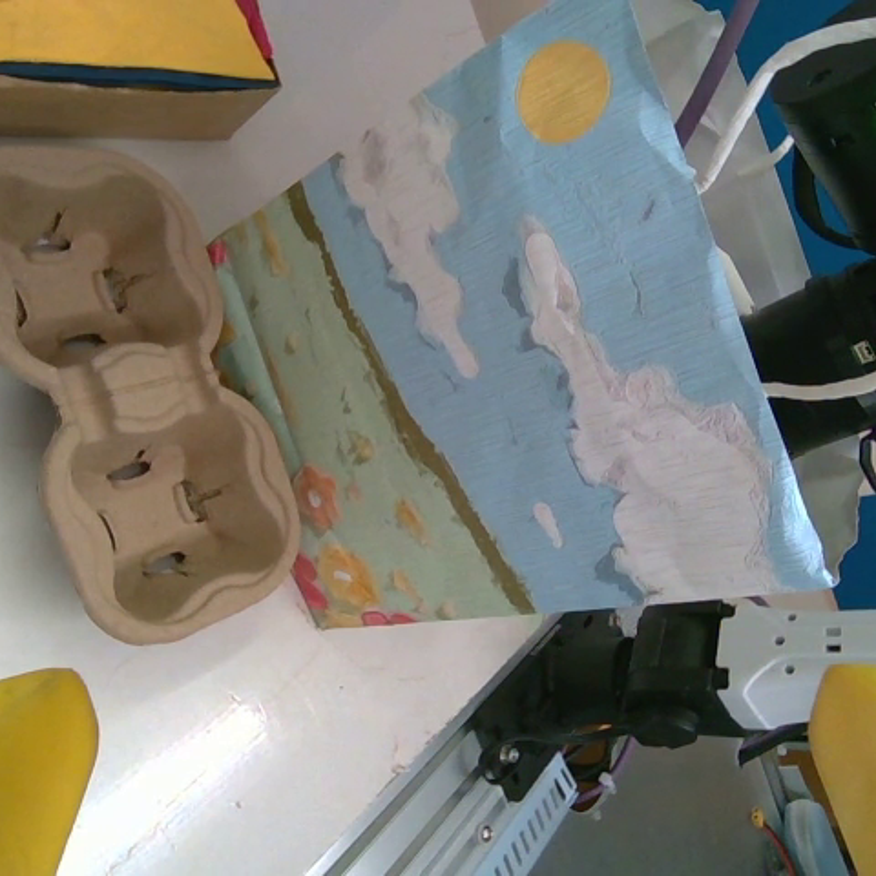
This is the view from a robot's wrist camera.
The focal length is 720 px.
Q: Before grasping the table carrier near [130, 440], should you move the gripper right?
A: no
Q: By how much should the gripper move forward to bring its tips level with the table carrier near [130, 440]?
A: 20.3cm
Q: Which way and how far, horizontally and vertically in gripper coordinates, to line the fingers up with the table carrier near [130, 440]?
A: 13.4cm to the left, 6.1cm down
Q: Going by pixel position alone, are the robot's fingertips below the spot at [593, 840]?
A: no
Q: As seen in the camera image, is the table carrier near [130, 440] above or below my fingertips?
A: above
